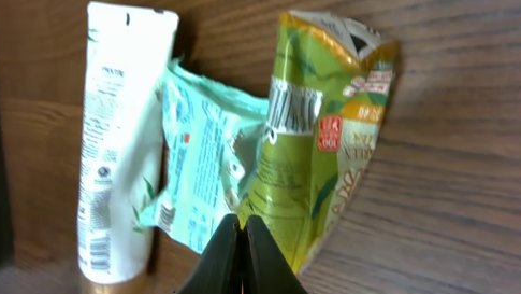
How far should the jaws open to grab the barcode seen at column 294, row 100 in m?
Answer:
0.019 m
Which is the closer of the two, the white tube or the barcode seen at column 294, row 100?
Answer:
the barcode
